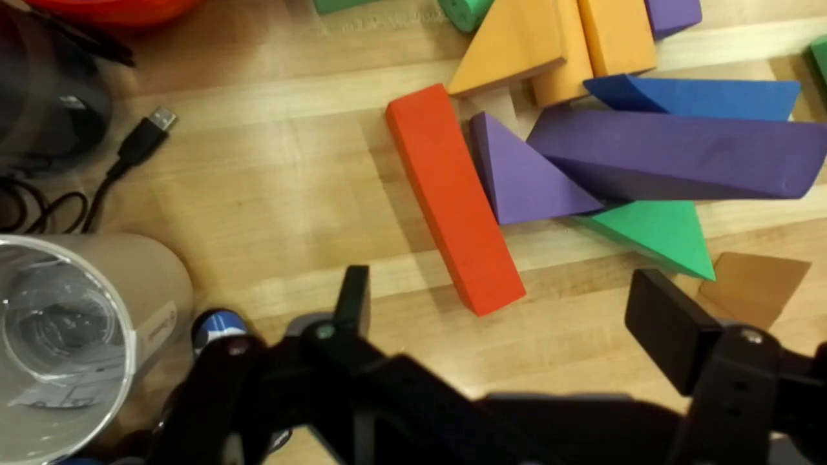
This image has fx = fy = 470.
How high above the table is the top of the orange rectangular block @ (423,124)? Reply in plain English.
It reaches 1.5 inches.
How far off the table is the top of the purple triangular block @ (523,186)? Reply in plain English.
Its top is 1.5 inches up.
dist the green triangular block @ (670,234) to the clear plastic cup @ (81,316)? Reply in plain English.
They're about 14.2 inches apart.
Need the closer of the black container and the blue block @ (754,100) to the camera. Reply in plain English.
The black container is closest.
